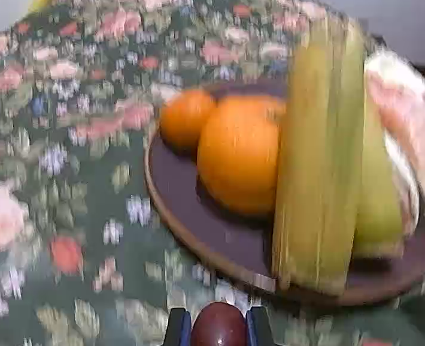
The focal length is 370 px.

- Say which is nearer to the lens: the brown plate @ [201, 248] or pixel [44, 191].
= brown plate @ [201, 248]
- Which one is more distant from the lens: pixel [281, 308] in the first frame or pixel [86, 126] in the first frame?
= pixel [86, 126] in the first frame
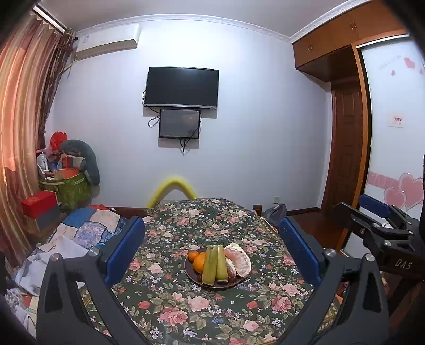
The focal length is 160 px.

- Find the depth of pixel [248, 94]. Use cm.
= 163.7
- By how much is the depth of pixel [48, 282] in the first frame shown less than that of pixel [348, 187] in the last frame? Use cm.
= 141.8
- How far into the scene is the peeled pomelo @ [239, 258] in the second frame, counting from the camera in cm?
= 42.0
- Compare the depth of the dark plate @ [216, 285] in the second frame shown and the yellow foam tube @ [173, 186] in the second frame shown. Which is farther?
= yellow foam tube
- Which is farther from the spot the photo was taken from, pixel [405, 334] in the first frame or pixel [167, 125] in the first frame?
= pixel [167, 125] in the first frame
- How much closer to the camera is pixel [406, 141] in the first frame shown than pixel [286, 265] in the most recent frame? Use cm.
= 26.0
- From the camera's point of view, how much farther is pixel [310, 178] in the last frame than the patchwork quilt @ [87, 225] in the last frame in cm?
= 127.8
